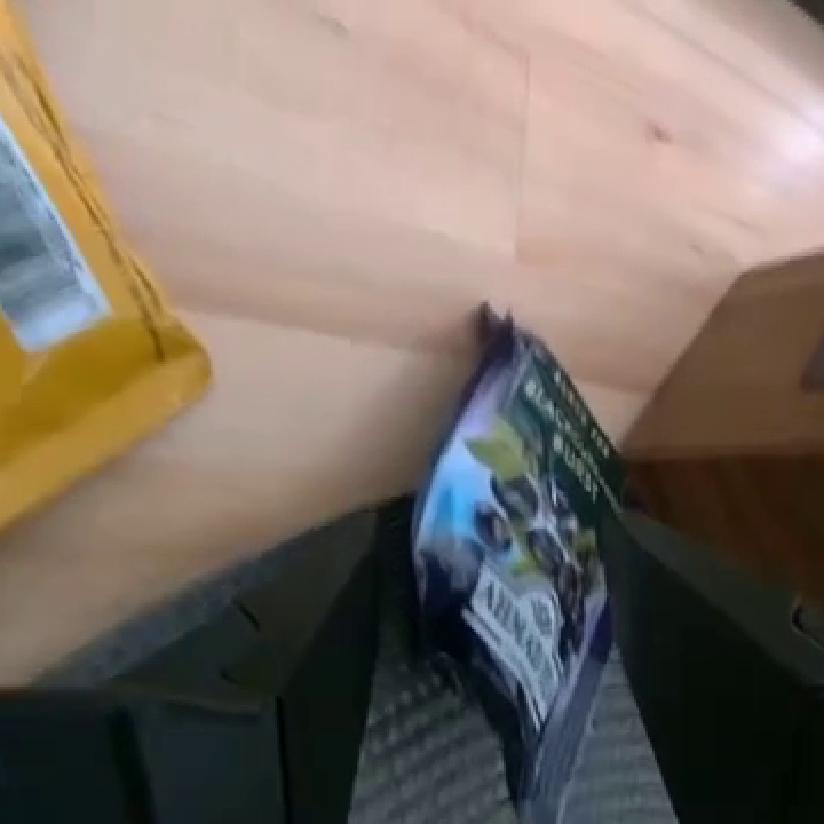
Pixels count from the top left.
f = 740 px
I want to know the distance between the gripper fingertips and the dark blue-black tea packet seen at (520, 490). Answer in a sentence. The Euclidean distance from the gripper fingertips to the dark blue-black tea packet seen at (520, 490) is 2.2 cm.
